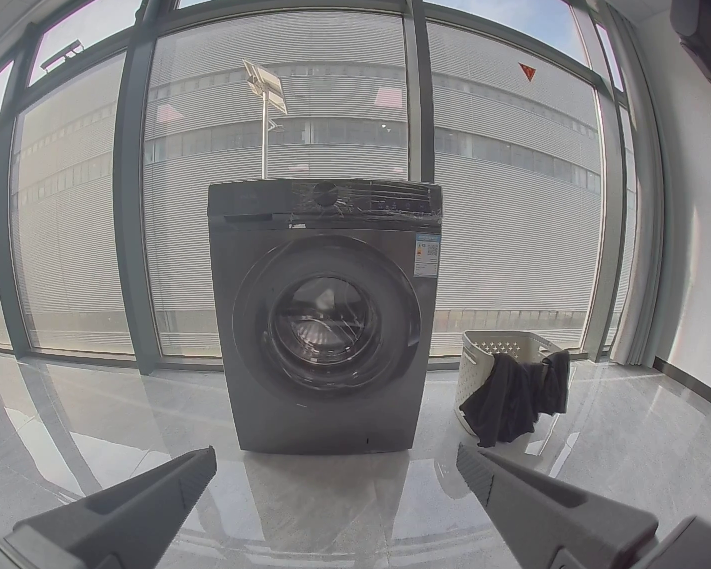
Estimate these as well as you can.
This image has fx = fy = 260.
**Is the gap between the camera and the spot at (241,207) smaller than 40 centimetres? Write 1 for yes and 0 for no.**
0

**What's the distance to the spot at (294,161) from the camera position?**
approximately 116.7 centimetres

**State how much farther from the camera the spot at (517,117) is than the spot at (272,447).**
approximately 54.5 centimetres

